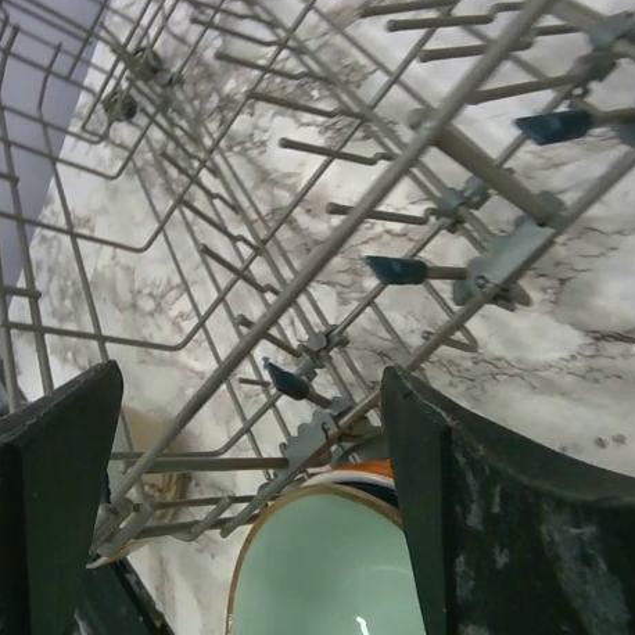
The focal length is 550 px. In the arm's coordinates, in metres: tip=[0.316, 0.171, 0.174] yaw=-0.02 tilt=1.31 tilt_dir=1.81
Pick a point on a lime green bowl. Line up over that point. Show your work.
Lime green bowl: pixel (322, 530)
Where the gripper would land: (496, 424)
Error right in the picture ≈ -0.024 m
Error up in the picture ≈ -0.042 m
Picture right, in the arm's axes = (cos(yaw), sin(yaw)) = (cos(-0.02), sin(-0.02)) = (1.000, -0.020)
Picture up, in the arm's axes = (-sin(yaw), cos(yaw)) = (0.020, 1.000)
Move = error right * picture right + error up * picture up = -0.024 * (1.000, -0.020) + (-0.042) * (0.020, 1.000) = (-0.025, -0.042) m
New position = tip + move = (0.316, 0.171) + (-0.025, -0.042) = (0.291, 0.129) m
Length of the move = sqrt((-0.025)^2 + (-0.042)^2) = 0.049 m
Lined up before the move (within 0.02 m)? 0.049 >= 0.02, so no
